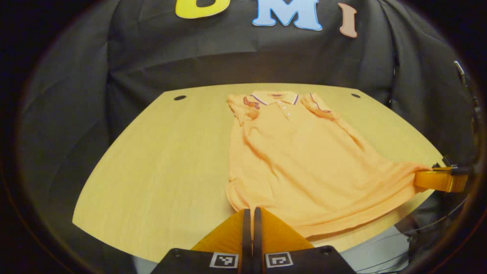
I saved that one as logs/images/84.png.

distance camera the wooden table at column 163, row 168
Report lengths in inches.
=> Maybe 11.6 inches.
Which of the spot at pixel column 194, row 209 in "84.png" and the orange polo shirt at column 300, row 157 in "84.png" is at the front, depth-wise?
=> The spot at pixel column 194, row 209 in "84.png" is closer.
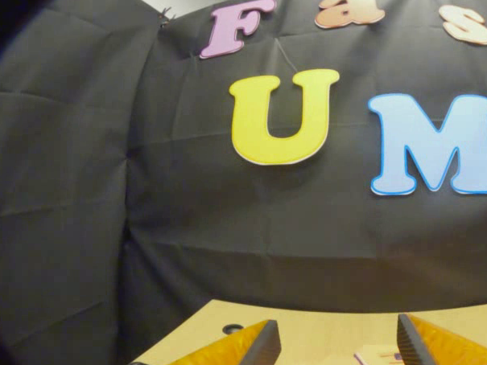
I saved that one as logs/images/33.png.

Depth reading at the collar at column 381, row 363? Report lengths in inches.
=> Its depth is about 13.0 inches.
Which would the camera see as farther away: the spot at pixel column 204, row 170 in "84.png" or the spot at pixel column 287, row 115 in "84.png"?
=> The farther one is the spot at pixel column 287, row 115 in "84.png".
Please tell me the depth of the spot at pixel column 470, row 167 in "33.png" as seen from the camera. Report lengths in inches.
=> The camera is 19.3 inches from the spot at pixel column 470, row 167 in "33.png".
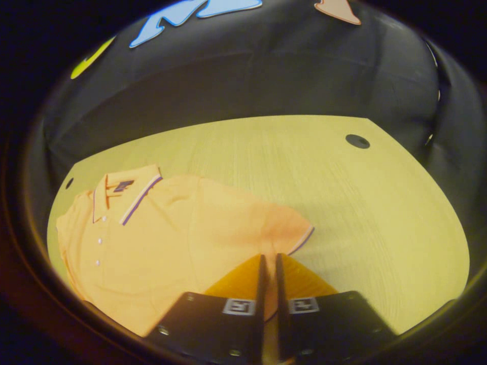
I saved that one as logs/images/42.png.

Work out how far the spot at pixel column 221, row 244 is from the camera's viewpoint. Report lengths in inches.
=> 6.0 inches.
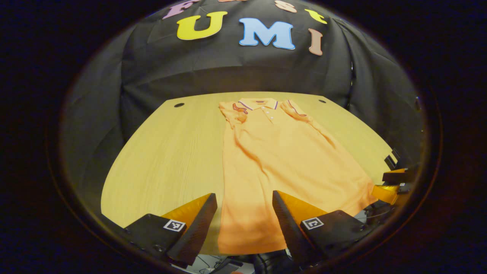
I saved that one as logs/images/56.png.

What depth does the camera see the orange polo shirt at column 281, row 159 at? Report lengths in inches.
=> About 9.8 inches.
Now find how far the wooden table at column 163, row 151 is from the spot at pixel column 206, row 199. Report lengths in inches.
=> It comes to 9.4 inches.
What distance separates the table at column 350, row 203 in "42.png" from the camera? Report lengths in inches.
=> 6.0 inches.
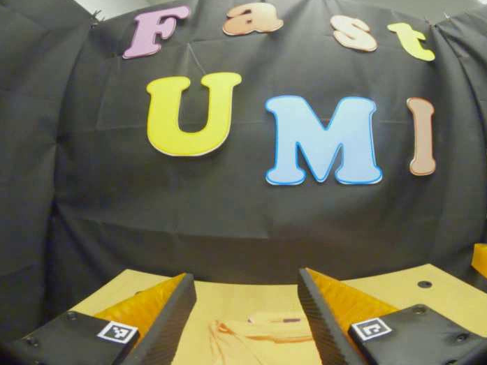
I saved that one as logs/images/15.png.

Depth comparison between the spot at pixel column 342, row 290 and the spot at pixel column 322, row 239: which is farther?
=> I think the spot at pixel column 322, row 239.
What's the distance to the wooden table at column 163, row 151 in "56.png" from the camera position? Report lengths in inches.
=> Around 10.9 inches.
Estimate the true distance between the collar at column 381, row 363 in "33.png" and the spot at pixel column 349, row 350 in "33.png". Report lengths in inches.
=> I get 3.7 inches.
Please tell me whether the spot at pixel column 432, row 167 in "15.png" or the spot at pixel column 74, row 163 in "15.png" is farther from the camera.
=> The spot at pixel column 74, row 163 in "15.png", by depth.
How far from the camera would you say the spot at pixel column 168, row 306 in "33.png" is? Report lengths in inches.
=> 36.1 inches or so.
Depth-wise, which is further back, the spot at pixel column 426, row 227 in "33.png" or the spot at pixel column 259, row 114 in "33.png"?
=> The farther one is the spot at pixel column 259, row 114 in "33.png".
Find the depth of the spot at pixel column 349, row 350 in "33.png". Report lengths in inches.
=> The depth is 16.4 inches.
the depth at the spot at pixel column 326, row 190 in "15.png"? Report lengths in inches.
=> Somewhere near 25.8 inches.
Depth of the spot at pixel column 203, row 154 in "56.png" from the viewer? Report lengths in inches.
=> Around 10.8 inches.
